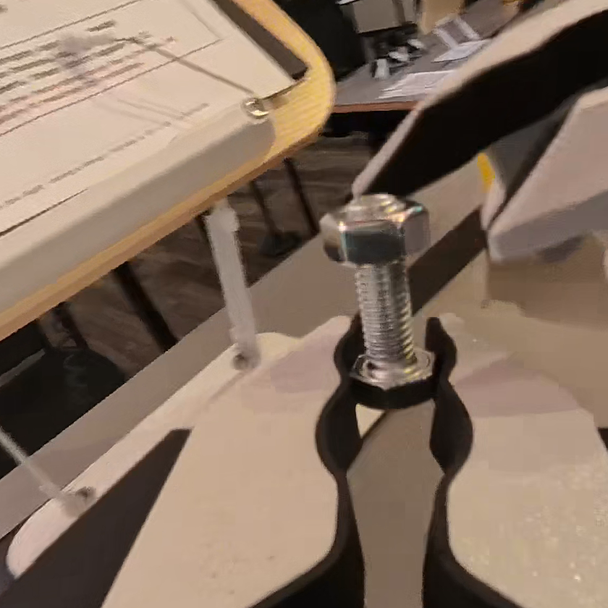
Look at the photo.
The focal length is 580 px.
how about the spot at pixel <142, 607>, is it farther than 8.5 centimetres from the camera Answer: no
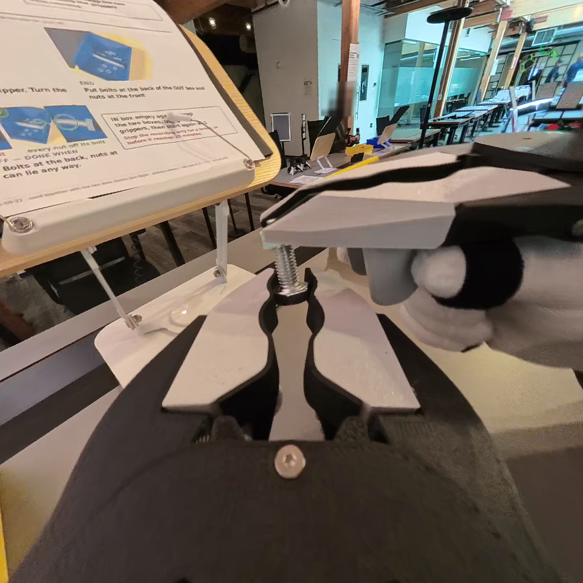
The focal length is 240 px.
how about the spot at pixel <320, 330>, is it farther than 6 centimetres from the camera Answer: yes
